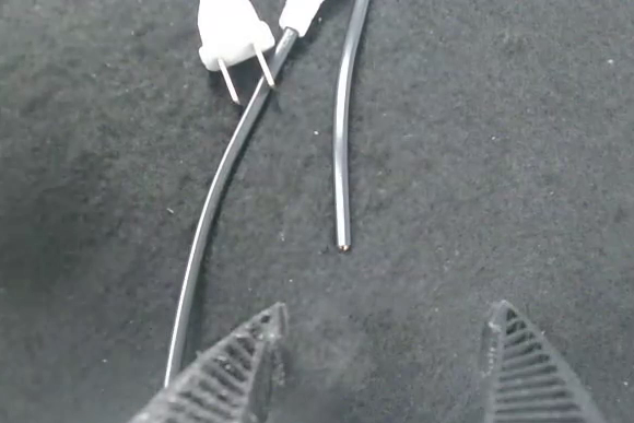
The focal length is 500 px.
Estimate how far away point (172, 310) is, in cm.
15.4
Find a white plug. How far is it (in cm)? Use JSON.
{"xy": [234, 35], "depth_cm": 15.6}
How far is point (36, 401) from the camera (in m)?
0.146
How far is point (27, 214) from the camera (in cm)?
15.5
